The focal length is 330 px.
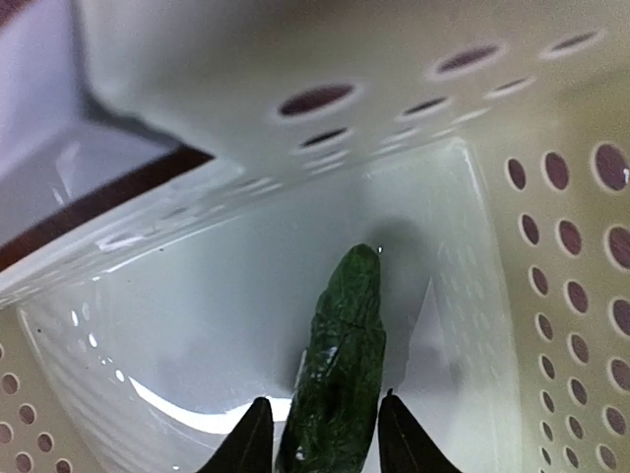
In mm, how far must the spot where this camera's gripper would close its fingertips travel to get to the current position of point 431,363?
37

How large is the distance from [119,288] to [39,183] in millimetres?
55

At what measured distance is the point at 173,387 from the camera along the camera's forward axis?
101mm

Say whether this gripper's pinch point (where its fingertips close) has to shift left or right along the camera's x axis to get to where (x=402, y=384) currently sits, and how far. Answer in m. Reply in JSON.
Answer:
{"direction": "right", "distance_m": 0.025}

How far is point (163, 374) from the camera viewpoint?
0.100m

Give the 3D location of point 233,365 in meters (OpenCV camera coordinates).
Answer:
(-0.028, 0.042, 0.099)

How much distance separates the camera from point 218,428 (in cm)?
10.3

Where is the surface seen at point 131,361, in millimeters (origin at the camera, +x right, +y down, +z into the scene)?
(-67, 45, 100)

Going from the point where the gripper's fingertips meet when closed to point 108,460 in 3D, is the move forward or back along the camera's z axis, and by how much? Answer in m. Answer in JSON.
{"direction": "forward", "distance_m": 0.018}

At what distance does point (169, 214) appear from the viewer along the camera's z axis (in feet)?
0.306

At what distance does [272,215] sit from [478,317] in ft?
0.233

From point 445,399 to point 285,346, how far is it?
5.8cm

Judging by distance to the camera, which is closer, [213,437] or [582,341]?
[582,341]

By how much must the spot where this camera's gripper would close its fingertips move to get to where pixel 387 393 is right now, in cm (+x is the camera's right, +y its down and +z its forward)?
(2.0, -0.2, 0.7)

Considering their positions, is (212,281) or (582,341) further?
(212,281)

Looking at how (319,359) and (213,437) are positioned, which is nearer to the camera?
(319,359)

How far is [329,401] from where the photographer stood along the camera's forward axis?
2.83 inches

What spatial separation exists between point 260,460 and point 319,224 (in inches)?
2.64

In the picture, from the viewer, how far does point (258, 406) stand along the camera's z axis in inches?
3.30

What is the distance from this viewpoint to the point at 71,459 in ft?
0.323

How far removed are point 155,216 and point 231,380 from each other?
0.058 meters

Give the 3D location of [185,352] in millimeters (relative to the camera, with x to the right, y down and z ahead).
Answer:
(-44, 39, 99)

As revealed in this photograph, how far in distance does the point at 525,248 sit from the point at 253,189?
7.7 cm

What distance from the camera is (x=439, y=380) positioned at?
0.099m

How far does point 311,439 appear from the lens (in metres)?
0.069
